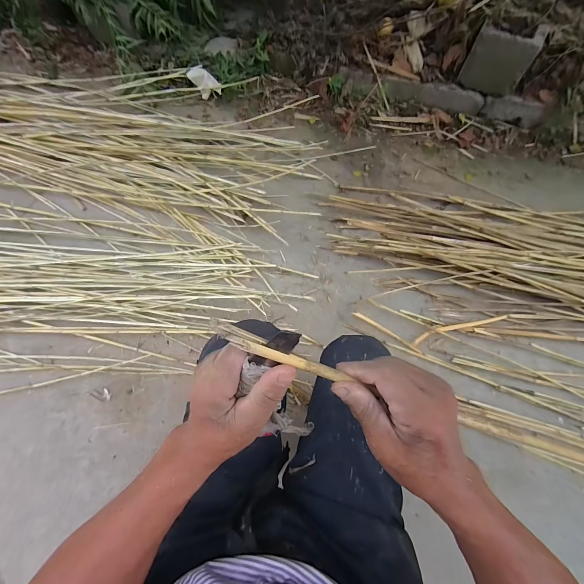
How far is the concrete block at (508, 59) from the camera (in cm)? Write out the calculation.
Endpoints: (457, 81), (548, 27)
True size ≈ 41.6 cm
Size in pixels = √((548 − 457)² + (81 − 27)²) = 106 px
Focal length ≈ 300 px
Depth = focal length × true size ÷ size in pixels = 300 × 41.6 ÷ 106 = 117.7 cm
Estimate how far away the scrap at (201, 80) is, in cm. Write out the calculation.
Endpoints: (198, 65), (220, 95)
True size ≈ 15.4 cm
Size in pixels = √((220 − 198)² + (95 − 65)²) = 37 px
Depth = focal length × true size ÷ size in pixels = 300 × 15.4 ÷ 37 = 124.9 cm
